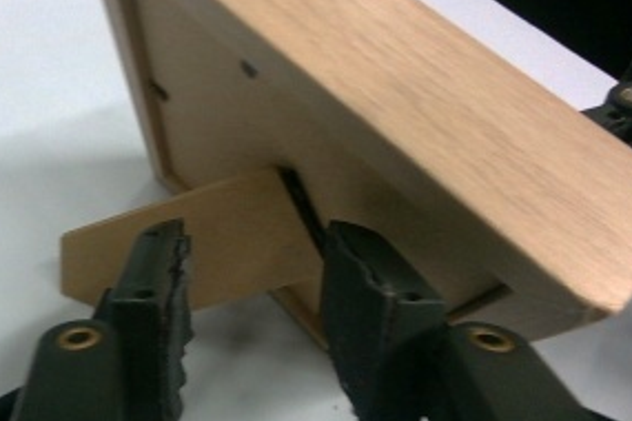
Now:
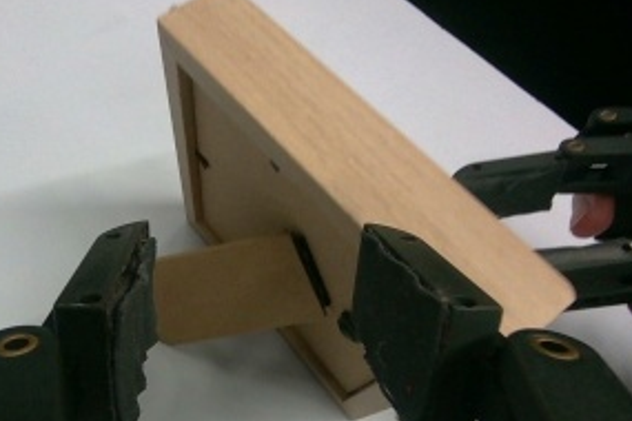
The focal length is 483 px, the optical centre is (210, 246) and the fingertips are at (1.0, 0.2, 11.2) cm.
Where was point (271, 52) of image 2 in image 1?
out of view
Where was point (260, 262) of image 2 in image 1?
[240, 209]
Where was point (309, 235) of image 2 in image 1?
[301, 166]
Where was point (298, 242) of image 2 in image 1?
[287, 177]
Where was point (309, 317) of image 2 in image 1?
[306, 274]
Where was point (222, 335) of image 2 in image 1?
[205, 305]
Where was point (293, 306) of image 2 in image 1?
[287, 263]
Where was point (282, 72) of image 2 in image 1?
out of view
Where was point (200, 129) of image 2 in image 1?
[153, 52]
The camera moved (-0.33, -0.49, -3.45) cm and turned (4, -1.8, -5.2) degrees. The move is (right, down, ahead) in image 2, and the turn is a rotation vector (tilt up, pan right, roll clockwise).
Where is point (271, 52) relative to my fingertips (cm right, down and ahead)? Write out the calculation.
Match in image 1: out of view, so can't triangulate
Depth by eye ~ 13.2 cm
Right of the camera = (x - centre x) * depth / focal length = (271 - 210) * 13.2 / 483 = 1.7 cm
Down from the camera = (y - centre y) * depth / focal length = (52 - 246) * 13.2 / 483 = -5.3 cm
Offset = (right, down, depth) - fingertips = (1.7, -5.3, 13.2) - (1.0, 0.2, 11.2) = (0.7, -5.5, 2.0) cm
Would closing now pinch that exact spot? no
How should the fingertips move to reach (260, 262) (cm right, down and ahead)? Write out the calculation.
Match in image 1: (240, 209)
Lens distortion: small
Without the rotation = (240, 209) rotated by (-4, 1.8, 5.2) degrees = (257, 246)
Shift in y = 246 - 262 = -16 px
Pixels from centre = 246 - 246 = 0 px
Depth = (focal length * move down - pixels from centre * move ahead) / shift = (483 * (-0.49) - 0 * (-3.45)) / (-16) = (-236.67 - 0) / (-16) = -236.67 / (-16) = 14.8 cm
Right of the camera = (x - centre x) * depth / focal length = (260 - 210) * 14.8 / 483 = 1.5 cm
Down from the camera = (y - centre y) * depth / focal length = (262 - 246) * 14.8 / 483 = 0.5 cm
Offset = (right, down, depth) - fingertips = (1.5, 0.5, 14.8) - (1.0, 0.2, 11.2) = (0.5, 0.3, 3.6) cm
Would closing now pinch that exact spot? no
